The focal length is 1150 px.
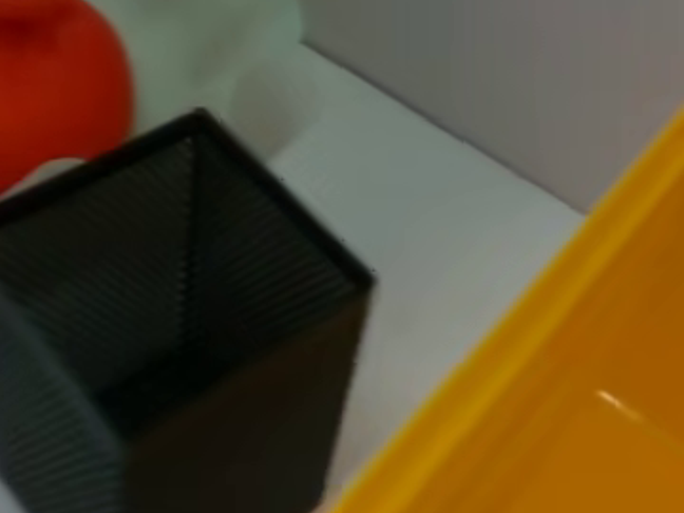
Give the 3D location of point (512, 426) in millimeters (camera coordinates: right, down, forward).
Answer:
(42, 42, 283)

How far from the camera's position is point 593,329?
306 millimetres

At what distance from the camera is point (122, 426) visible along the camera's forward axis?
13.88 inches

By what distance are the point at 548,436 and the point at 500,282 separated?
0.083m

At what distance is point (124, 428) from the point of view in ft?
1.156

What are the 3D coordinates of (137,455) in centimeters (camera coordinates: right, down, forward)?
(-4.2, 4.1, 23.9)

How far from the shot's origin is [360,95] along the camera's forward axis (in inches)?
18.52

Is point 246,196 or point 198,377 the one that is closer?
point 246,196

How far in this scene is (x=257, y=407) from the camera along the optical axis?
0.264 meters

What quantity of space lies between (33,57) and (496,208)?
17.8 centimetres

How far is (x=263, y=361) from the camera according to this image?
250mm

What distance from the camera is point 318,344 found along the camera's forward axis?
0.265 meters

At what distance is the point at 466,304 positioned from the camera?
40.8 cm

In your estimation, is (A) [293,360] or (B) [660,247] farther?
(B) [660,247]

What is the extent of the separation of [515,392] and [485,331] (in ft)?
0.466

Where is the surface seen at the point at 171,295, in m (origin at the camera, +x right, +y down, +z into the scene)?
(-0.050, 0.011, 0.340)

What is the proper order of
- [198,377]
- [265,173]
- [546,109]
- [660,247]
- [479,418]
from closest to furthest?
1. [479,418]
2. [265,173]
3. [660,247]
4. [198,377]
5. [546,109]

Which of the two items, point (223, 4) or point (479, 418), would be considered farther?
point (223, 4)

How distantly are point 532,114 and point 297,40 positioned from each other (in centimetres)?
9.6

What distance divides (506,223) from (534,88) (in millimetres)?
52

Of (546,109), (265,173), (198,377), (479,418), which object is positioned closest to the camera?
(479,418)

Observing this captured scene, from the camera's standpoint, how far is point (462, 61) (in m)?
0.439

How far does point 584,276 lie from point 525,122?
0.182 m
